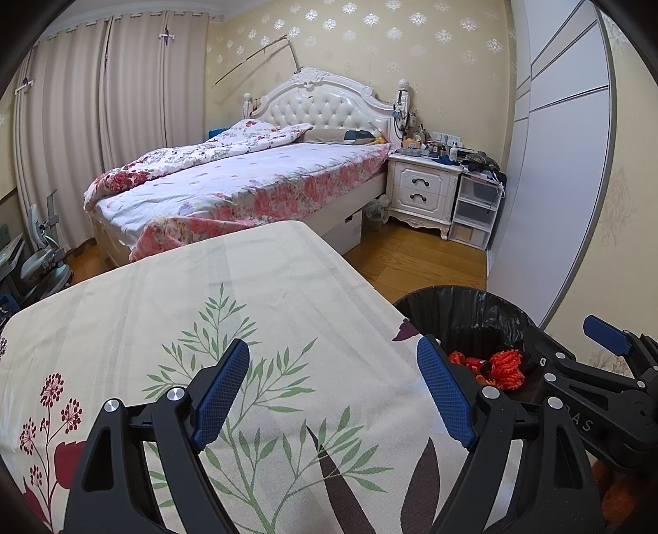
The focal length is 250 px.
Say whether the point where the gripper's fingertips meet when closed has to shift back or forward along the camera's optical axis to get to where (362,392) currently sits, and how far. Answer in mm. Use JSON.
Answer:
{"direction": "forward", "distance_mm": 57}

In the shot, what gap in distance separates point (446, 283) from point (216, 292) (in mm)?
1324

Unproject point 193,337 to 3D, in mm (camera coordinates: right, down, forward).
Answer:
(-145, 63, 229)

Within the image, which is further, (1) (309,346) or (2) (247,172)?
(2) (247,172)

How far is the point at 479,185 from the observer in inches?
57.99

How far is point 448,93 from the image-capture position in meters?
1.502

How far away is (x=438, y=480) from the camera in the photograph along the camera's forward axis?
0.397ft

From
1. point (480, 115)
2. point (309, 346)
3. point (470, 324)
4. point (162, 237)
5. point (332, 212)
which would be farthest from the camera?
point (480, 115)

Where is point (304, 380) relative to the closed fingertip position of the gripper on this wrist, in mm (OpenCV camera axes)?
(-23, 52, 67)

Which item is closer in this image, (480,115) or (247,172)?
(247,172)

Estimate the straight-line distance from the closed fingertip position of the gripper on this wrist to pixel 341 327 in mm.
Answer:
117

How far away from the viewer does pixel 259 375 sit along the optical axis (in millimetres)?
199

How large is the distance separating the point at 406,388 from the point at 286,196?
84.1 cm

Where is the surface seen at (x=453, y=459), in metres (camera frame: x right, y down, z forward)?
(0.089, 0.135, 0.133)

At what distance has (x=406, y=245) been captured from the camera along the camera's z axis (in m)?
1.681

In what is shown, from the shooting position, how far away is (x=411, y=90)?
5.325ft

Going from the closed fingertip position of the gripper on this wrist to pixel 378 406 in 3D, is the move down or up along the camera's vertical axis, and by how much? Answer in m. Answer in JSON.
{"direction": "down", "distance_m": 0.067}

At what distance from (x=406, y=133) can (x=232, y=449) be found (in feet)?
7.294

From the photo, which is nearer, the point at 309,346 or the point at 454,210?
the point at 309,346

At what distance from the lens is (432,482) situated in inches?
4.77

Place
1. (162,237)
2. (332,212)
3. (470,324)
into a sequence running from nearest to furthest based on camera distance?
(470,324) < (162,237) < (332,212)

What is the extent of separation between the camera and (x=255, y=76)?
215.8 cm

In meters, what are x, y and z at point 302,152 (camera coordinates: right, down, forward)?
(-0.181, -0.739, 1.369)

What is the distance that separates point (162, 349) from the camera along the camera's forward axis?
0.211 m

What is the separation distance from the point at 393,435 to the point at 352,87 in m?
2.417

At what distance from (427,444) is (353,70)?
2547 mm

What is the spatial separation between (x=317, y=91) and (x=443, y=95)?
1.161 meters
